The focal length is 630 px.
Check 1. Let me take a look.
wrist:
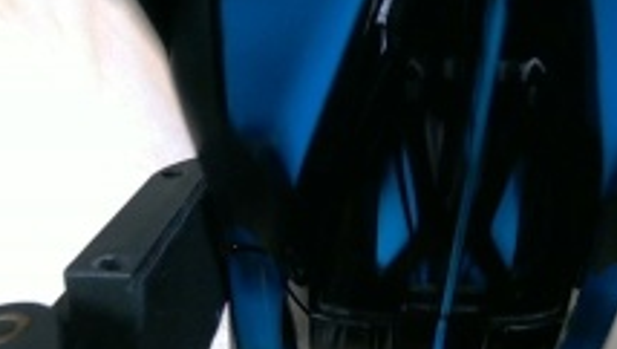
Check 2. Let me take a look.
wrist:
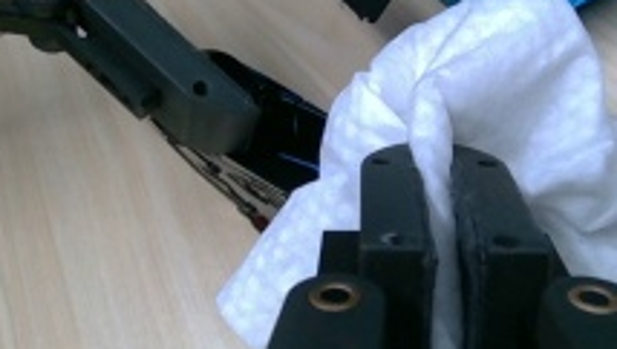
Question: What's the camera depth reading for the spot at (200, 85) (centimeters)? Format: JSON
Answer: {"value_cm": 12.6}

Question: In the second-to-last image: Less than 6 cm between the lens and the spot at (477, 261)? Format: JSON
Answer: {"value": false}

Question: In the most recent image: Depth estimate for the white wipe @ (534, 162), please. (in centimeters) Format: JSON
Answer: {"value_cm": 10.4}

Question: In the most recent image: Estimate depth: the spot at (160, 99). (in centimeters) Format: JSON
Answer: {"value_cm": 13.2}

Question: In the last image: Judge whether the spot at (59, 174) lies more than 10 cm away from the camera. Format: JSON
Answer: {"value": true}

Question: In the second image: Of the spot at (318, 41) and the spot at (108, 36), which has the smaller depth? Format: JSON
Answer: {"value": "spot at (108, 36)"}

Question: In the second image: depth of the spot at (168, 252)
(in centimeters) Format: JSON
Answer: {"value_cm": 22.3}

